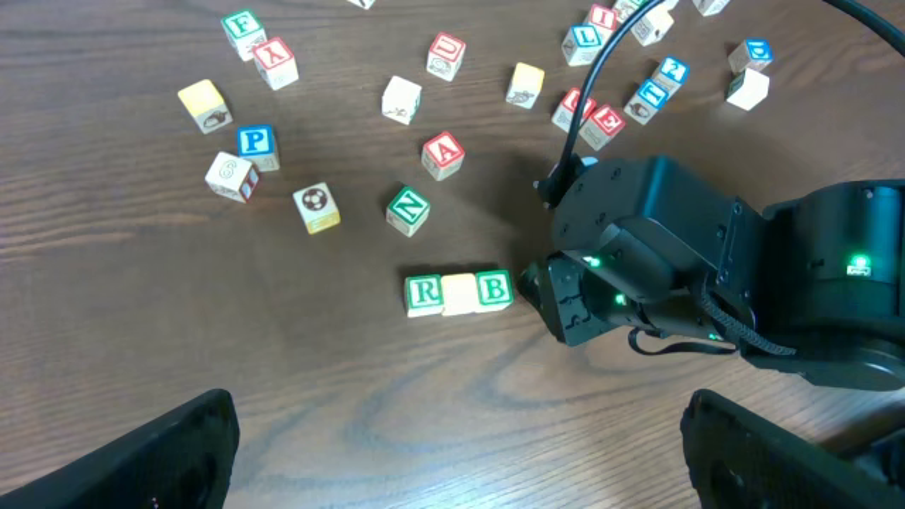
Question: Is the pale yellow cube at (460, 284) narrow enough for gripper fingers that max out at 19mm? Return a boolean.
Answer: false

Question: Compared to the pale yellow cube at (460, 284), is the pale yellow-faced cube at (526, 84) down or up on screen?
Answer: up

